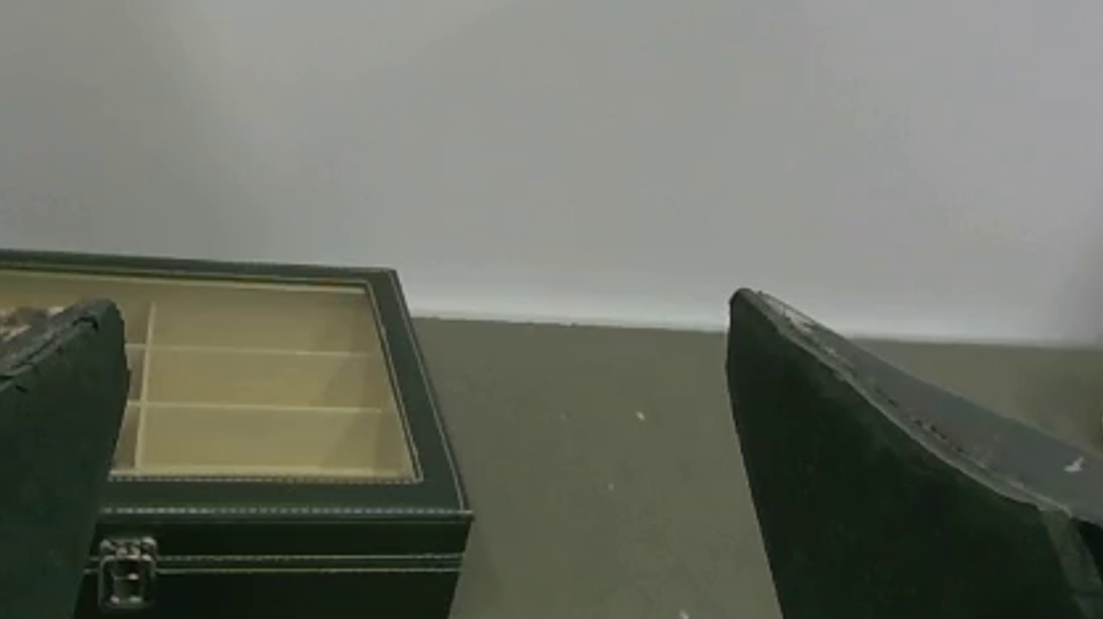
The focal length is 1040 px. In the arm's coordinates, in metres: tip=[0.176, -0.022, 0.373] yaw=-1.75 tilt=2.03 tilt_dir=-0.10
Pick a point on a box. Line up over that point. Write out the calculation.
Box: at (281, 495)
Spot straight below the gripper: below the image
Error right in the image ≈ -0.032 m
Error up in the image ≈ 0.282 m
Image right, in the arm's axes = (cos(yaw), sin(yaw)) = (cos(-1.75), sin(-1.75)) = (-0.178, -0.984)
Image up, in the arm's axes = (-sin(yaw), cos(yaw)) = (0.984, -0.178)
Move = error right × image right + error up × image up = -0.032 × (-0.178, -0.984) + 0.282 × (0.984, -0.178) = (0.283, -0.019) m
New position = tip + move = (0.176, -0.022) + (0.283, -0.019) = (0.459, -0.041) m
Distance to move = √(0.283² + (-0.019)²) = 0.284 m
Lined up before the move (within 0.02 m)? 0.284 ≥ 0.02, so no
